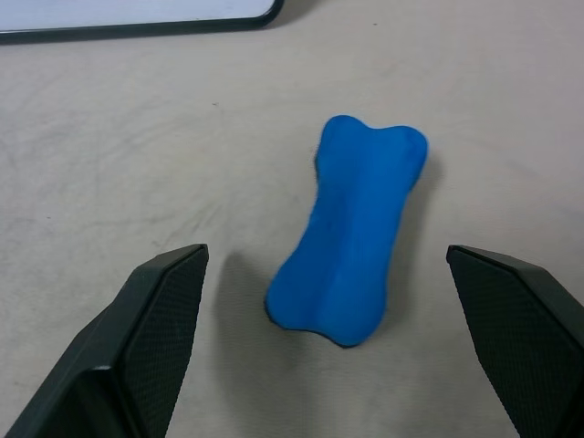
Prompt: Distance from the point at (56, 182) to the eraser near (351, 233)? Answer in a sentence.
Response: The direct distance between the eraser near (351, 233) and the point at (56, 182) works out to 10.8 centimetres.

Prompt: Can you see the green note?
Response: No

